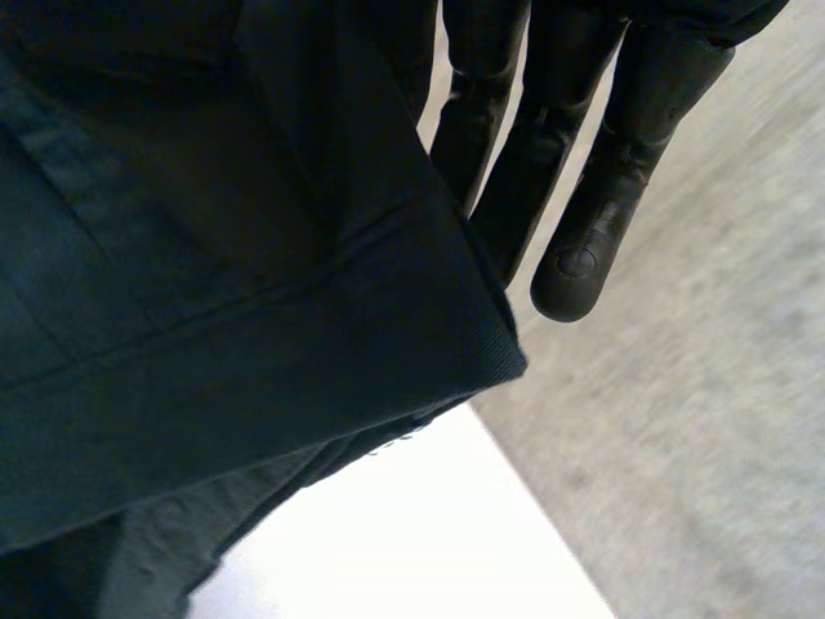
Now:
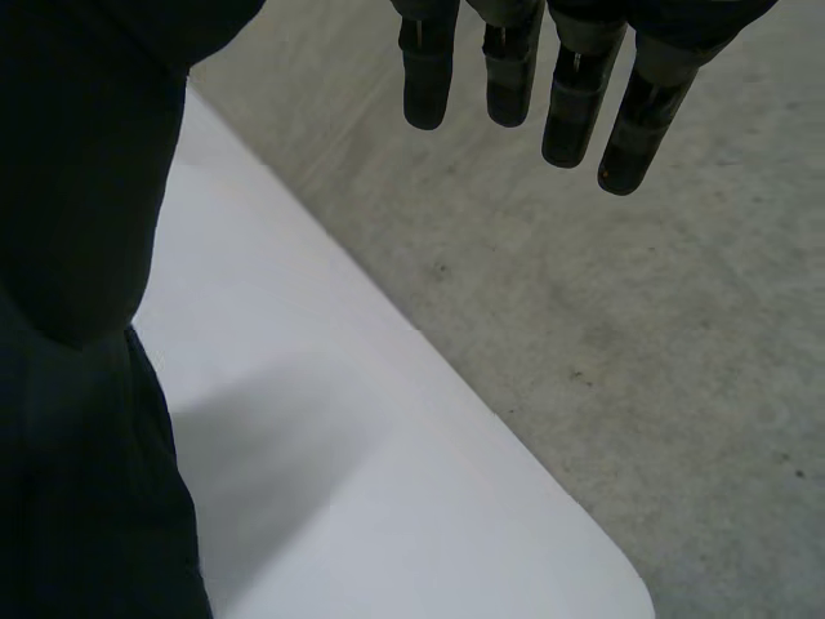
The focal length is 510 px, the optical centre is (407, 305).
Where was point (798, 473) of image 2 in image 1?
out of view
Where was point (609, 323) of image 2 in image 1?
[747, 569]
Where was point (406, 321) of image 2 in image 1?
[544, 519]
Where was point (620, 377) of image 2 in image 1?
out of view
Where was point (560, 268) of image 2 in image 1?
[695, 503]
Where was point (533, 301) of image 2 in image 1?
[667, 527]
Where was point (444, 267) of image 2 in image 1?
[583, 477]
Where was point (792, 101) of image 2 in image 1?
out of view
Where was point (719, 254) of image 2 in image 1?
out of view
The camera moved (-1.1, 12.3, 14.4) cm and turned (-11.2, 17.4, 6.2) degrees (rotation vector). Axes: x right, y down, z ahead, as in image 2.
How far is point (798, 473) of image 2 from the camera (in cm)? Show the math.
Match in image 1: out of view, so can't triangulate
Depth ≈ 54.2 cm
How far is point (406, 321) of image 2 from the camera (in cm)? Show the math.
Match in image 1: (544, 519)
Lens distortion: small
With the camera's turn undone = (544, 519) rotated by (11.2, -17.4, -6.2) degrees = (398, 397)
Shift in y = 397 - 321 = 76 px
Pixels from centre = 397 - 305 = 92 px
Depth = (focal length × move down - pixels from centre × move ahead) / shift = (510 × 12.3 - 92 × 14.4) / 76 = (6273 - 1324.8) / 76 = 4948.2 / 76 = 65.1 cm
